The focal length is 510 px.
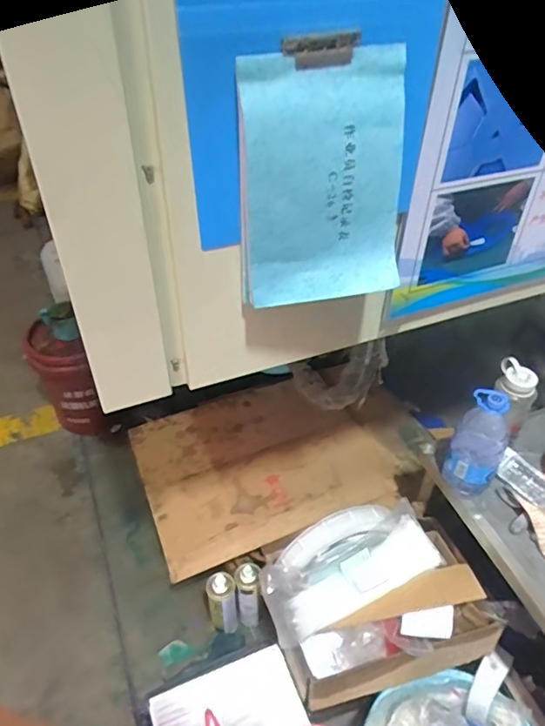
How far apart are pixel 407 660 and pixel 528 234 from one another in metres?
0.827

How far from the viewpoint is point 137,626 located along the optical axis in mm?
1197

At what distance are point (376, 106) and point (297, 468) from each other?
931 mm

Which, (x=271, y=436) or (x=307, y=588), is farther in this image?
(x=271, y=436)

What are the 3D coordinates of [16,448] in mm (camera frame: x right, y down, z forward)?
(-721, 242, 1427)

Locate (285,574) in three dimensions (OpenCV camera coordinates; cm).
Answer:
(2.9, 44.8, 106.9)

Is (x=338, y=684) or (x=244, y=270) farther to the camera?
(x=338, y=684)

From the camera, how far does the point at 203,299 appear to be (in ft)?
2.313

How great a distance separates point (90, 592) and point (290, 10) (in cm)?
127.4

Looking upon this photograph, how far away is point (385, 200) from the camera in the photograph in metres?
0.657

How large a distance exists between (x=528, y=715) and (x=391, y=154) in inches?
42.85

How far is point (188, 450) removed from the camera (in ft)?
4.522

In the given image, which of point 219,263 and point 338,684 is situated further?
point 338,684

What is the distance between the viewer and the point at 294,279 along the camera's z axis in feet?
2.204

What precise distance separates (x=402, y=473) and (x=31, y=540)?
99.2 centimetres

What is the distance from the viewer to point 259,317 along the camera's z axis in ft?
2.369

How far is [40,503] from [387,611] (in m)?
0.939

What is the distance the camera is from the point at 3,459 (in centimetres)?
140.9

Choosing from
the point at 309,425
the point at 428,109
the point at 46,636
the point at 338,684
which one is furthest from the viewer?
the point at 309,425

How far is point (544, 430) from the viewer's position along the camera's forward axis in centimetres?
127.1

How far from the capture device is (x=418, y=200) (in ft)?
2.420

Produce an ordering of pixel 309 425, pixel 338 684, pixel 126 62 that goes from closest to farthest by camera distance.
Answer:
pixel 126 62
pixel 338 684
pixel 309 425

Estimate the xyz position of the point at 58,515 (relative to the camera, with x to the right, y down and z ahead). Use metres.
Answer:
(-0.570, 0.408, 1.348)
